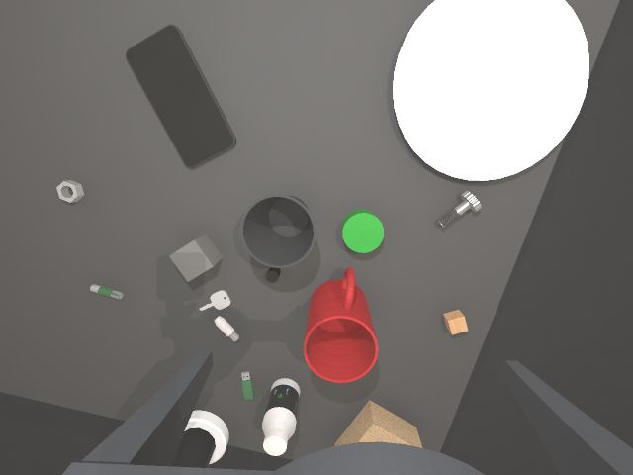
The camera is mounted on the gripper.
From where the picture was taken, the block seen at x=455, y=322 is about 47.4 centimeters away.
The camera sees the bolt seen at x=462, y=208 at a depth of 44.0 centimeters.
Taking depth into account, the mug seen at x=339, y=338 and point x=237, y=451 are 121.6 centimeters apart.
From the plate seen at x=490, y=84 to point x=561, y=175 it is 88.4 centimeters.
The segment joining the bolt seen at x=462, y=208 and the key seen at x=219, y=301 has a length of 36.0 centimeters.
From the look of it, the mug seen at x=339, y=338 is 48.8 centimeters from the camera.
From the lens, the key seen at x=219, y=301 is about 50.3 centimeters away.
Relative to the camera, point x=561, y=175 sits at a depth of 109.7 centimeters.
